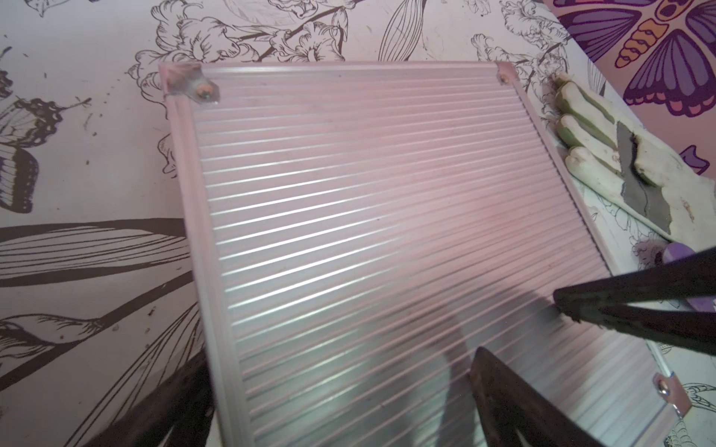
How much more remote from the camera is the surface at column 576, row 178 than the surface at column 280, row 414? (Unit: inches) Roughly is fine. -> 7 in
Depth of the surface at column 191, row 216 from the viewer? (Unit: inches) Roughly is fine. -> 3 in
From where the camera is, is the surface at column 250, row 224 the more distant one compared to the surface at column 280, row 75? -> no
